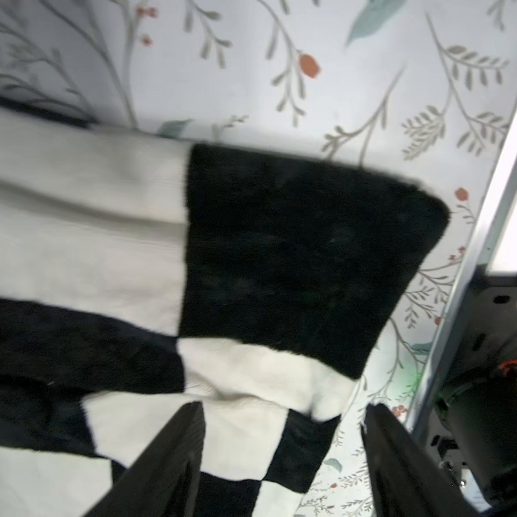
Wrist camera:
fingertip plane to the cloth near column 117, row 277: 9.6 centimetres
the cloth side relative to gripper (left/right): Left
